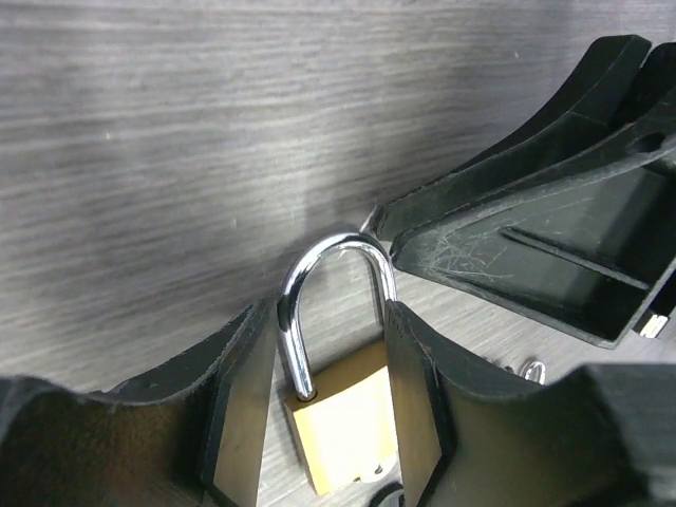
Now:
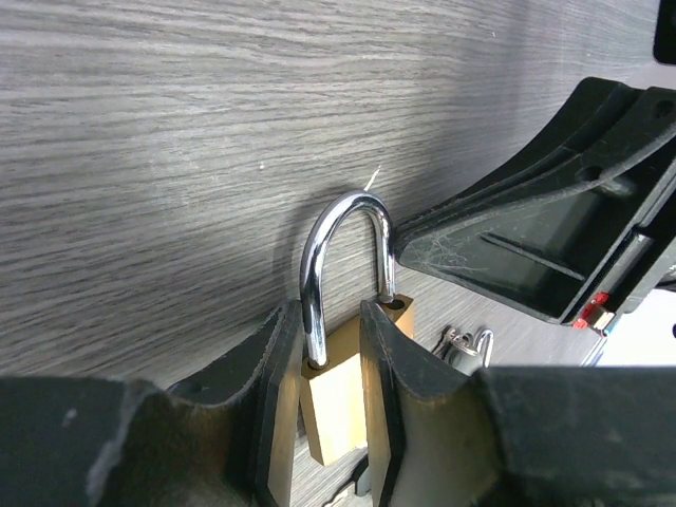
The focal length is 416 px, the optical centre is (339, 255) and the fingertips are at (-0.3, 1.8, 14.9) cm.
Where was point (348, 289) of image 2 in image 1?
[347, 327]
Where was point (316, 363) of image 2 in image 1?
[302, 396]
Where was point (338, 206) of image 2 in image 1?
[325, 241]
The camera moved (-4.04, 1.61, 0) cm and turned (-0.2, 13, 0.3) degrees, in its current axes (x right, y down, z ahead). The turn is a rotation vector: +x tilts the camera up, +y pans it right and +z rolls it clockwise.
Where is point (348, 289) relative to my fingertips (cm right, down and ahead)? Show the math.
In image 1: (347, 327)
Lens distortion: small
With the camera's turn undone = (347, 327) rotated by (0.2, -13, -0.3) degrees = (252, 327)
Disparity in x = 252 - 348 = -96 px
Pixels from centre = 252 - 339 = -87 px
Depth = (focal length × move right - pixels from centre × move ahead) / disparity = (416 × (-4.04) - (-87) × 0) / (-96) = (-1680.64 - 0) / (-96) = -1680.64 / (-96) = 17.5 cm
Right of the camera = (x - centre x) × depth / focal length = (348 - 339) × 17.5 / 416 = 0.4 cm
Down from the camera = (y - centre y) × depth / focal length = (289 - 255) × 17.5 / 416 = 1.4 cm
From the fingertips = (right, down, depth) - fingertips = (0.4, 1.4, 17.5) - (-0.3, 1.8, 14.9) = (0.7, -0.4, 2.6) cm
Between the fingers? no
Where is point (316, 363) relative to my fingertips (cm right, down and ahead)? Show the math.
In image 1: (302, 396)
Lens distortion: small
With the camera's turn undone = (302, 396) rotated by (0.2, -13, -0.3) degrees = (204, 401)
Disparity in x = 204 - 316 = -112 px
Pixels from centre = 204 - 339 = -135 px
Depth = (focal length × move right - pixels from centre × move ahead) / disparity = (416 × (-4.04) - (-135) × 0) / (-112) = (-1680.64 - 0) / (-112) = -1680.64 / (-112) = 15.0 cm
Right of the camera = (x - centre x) × depth / focal length = (316 - 339) × 15.0 / 416 = -0.8 cm
Down from the camera = (y - centre y) × depth / focal length = (363 - 255) × 15.0 / 416 = 3.9 cm
From the fingertips = (right, down, depth) - fingertips = (-0.8, 3.9, 15.0) - (-0.3, 1.8, 14.9) = (-0.5, 2.1, 0.1) cm
Between the fingers? maybe
